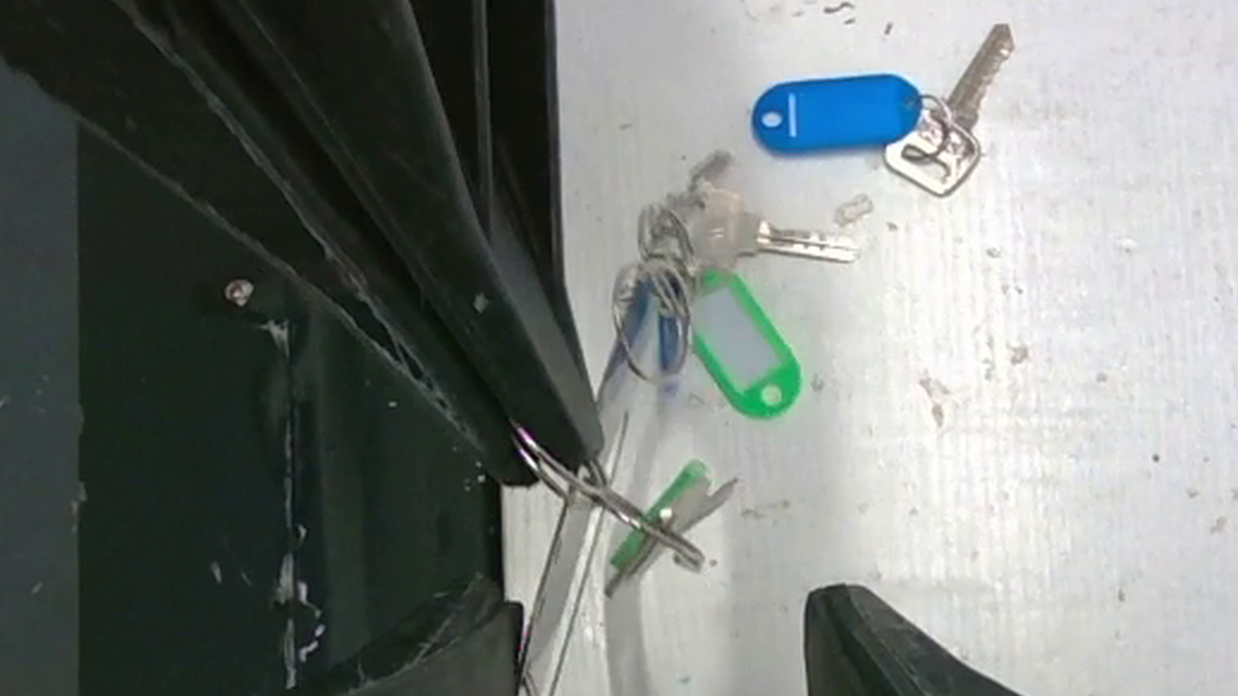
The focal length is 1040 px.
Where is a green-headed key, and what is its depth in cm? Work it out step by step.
Pixel: (739, 340)
Endpoints: (702, 289), (783, 413)
Apparent span = √((783 − 702)² + (413 − 289)²) = 148 px
Actual span ≈ 4.4 cm
Depth = focal length × actual span ÷ apparent span = 1040 × 4.4 ÷ 148 = 30.9 cm
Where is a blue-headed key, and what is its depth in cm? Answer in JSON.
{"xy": [837, 113], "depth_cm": 30.1}
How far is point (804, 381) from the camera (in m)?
0.300
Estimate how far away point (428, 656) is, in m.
0.109
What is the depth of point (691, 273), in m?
0.307
